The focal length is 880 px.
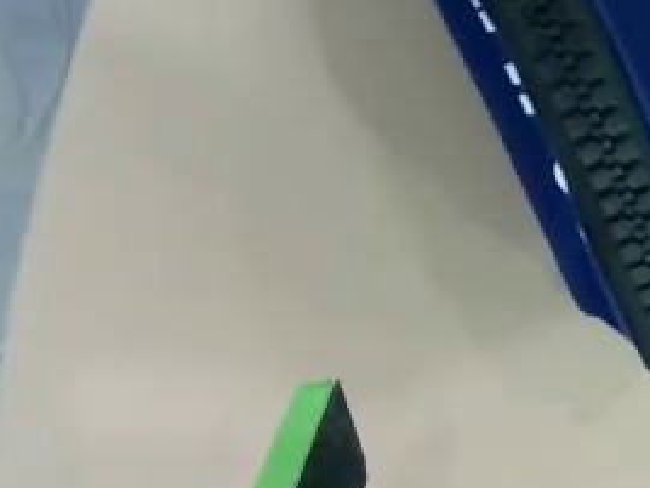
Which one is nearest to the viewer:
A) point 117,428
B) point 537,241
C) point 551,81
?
point 551,81

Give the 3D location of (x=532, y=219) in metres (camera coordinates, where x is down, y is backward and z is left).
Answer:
(-0.009, -0.321, -0.077)

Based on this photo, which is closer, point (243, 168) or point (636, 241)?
point (636, 241)

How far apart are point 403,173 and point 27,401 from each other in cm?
21.6

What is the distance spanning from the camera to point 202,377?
1.237ft

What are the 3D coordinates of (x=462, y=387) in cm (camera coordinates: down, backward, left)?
(5.9, -35.7, -5.5)

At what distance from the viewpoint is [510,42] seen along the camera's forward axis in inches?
7.93

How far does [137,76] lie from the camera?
325 mm

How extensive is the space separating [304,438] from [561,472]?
0.268 metres

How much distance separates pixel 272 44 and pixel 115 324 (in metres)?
0.142

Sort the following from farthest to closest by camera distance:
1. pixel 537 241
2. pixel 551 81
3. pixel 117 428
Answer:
pixel 117 428 > pixel 537 241 > pixel 551 81

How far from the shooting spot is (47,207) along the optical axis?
356 millimetres

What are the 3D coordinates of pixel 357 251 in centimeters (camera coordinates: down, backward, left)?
(0.3, -33.8, -1.2)

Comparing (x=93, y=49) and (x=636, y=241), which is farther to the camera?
(x=93, y=49)

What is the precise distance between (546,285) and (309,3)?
0.455 feet

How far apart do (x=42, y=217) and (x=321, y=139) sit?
0.126 metres

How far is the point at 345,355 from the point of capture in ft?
1.178

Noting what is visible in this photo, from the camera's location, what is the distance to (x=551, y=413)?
1.167 ft

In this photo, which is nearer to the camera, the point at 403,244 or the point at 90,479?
the point at 403,244

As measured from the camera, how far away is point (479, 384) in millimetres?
355

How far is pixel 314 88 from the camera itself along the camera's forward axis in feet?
1.032

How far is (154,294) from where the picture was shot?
1.193ft

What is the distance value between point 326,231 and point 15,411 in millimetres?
189
